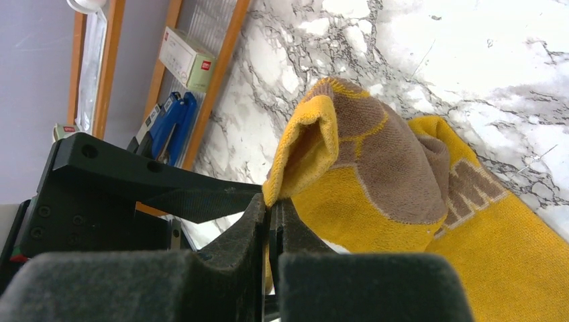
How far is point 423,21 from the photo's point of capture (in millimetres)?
237

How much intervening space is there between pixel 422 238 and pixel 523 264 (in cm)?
6.9

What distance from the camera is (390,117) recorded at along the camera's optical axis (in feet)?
0.507

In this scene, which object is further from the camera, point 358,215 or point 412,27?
point 412,27

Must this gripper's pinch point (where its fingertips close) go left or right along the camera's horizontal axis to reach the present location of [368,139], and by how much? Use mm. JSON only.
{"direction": "right", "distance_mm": 49}

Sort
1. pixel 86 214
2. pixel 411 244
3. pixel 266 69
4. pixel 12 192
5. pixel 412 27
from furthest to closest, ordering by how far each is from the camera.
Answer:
pixel 12 192, pixel 266 69, pixel 412 27, pixel 411 244, pixel 86 214

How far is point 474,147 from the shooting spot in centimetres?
21.9

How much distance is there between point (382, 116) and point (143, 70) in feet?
1.662

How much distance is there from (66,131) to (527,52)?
50.4 centimetres

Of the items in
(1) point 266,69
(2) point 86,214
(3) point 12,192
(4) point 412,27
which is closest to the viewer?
(2) point 86,214

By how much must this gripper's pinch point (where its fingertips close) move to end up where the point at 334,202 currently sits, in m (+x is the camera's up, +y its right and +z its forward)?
(-0.004, 0.034, 0.016)

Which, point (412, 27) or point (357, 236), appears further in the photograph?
point (412, 27)

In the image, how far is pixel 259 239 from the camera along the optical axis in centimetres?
9.1

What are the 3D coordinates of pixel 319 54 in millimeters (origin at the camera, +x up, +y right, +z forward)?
(116, 35, 310)

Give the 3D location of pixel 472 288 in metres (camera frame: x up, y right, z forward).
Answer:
(-0.096, 0.142, 0.220)

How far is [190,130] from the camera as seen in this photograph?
1.530 feet

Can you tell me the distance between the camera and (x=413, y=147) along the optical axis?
0.169 meters

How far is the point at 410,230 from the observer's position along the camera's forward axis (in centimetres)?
19.5

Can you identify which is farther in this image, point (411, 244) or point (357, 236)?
point (411, 244)

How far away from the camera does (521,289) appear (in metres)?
0.200

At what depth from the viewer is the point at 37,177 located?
54.8 centimetres

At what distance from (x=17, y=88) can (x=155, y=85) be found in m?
0.194

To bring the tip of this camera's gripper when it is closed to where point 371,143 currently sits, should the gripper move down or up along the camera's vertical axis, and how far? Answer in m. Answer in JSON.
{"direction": "up", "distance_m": 0.028}

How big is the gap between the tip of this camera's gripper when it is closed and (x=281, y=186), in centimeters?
1.9

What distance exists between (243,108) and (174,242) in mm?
241

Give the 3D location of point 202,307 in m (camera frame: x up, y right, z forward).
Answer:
(-0.019, -0.011, 0.039)

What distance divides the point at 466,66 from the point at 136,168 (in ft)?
0.783
